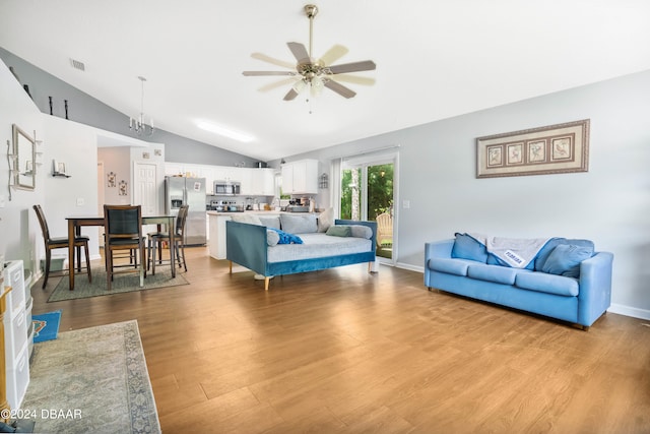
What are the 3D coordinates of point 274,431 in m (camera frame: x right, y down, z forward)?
(-0.24, 1.02, 1.44)

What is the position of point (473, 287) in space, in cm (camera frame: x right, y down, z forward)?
(167, 79, 340)

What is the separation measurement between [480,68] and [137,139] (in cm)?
732

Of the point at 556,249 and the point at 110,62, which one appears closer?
the point at 556,249

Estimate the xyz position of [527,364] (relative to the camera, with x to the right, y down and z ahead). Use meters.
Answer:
(1.40, 1.02, 2.10)

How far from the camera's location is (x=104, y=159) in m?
7.64

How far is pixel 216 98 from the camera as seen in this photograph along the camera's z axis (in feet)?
17.2

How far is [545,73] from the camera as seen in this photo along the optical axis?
3193mm

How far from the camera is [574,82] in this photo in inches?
128

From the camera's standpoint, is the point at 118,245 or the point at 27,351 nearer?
the point at 27,351

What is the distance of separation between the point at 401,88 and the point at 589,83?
6.47 feet

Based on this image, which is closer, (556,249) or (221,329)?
(221,329)

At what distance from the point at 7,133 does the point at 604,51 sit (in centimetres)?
608

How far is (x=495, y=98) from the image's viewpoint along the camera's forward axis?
3.81 meters

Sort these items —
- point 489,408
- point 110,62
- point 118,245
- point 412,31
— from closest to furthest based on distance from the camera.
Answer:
point 489,408
point 412,31
point 118,245
point 110,62

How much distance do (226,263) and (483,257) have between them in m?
4.14

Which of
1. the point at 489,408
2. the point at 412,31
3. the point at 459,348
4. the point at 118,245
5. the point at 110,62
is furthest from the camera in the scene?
the point at 110,62

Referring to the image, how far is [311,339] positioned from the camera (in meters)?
2.44

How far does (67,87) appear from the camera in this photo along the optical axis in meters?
5.97

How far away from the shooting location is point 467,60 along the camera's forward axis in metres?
3.17

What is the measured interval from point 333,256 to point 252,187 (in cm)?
529

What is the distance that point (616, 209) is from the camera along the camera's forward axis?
308cm

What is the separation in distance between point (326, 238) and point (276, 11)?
3021 millimetres
